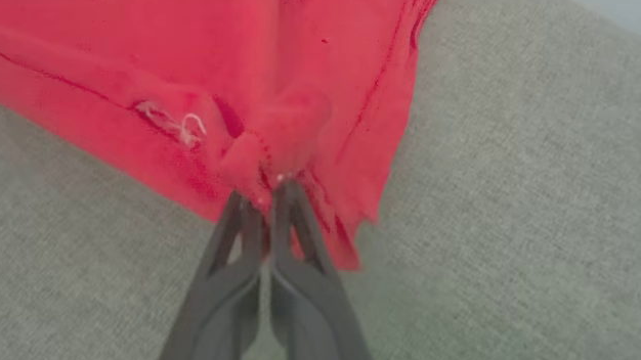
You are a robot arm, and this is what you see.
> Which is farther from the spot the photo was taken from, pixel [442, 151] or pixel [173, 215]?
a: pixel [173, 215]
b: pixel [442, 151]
b
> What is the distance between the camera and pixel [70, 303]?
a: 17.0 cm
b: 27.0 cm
a
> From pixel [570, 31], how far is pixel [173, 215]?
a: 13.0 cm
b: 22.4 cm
b
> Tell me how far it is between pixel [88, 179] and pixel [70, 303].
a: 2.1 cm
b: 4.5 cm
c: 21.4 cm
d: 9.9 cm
b
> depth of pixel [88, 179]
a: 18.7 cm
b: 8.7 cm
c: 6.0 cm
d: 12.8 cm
a
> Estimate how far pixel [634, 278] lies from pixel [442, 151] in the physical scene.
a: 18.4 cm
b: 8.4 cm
b
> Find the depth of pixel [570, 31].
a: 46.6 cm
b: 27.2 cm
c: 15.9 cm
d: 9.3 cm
b
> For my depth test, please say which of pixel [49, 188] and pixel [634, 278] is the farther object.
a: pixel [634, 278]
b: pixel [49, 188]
a
